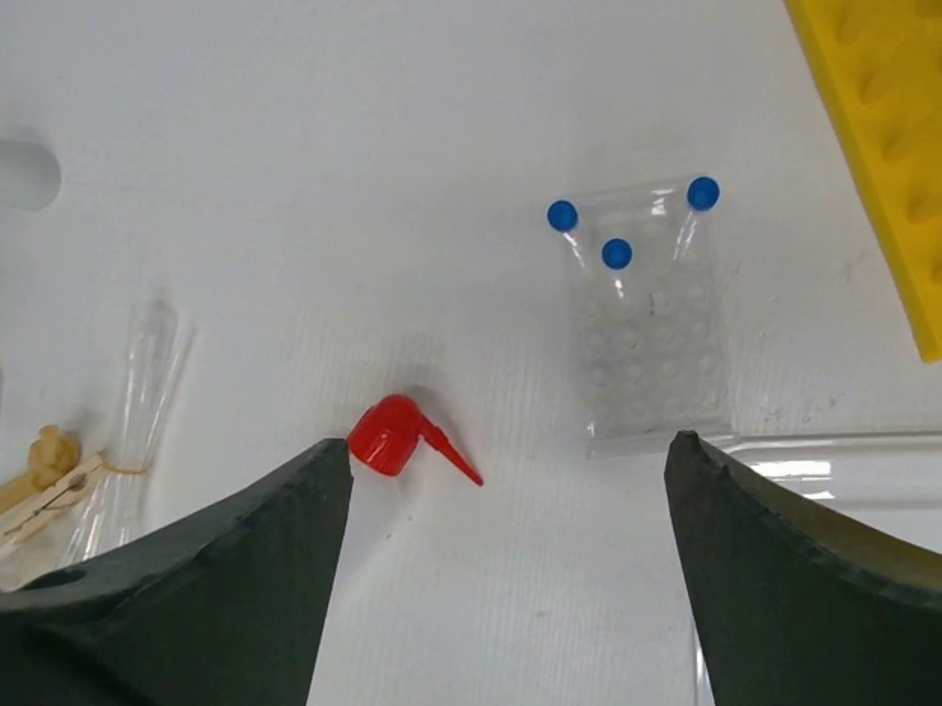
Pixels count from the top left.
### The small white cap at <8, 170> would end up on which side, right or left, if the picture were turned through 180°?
Right.

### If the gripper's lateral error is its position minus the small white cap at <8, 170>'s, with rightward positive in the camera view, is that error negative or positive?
Positive.

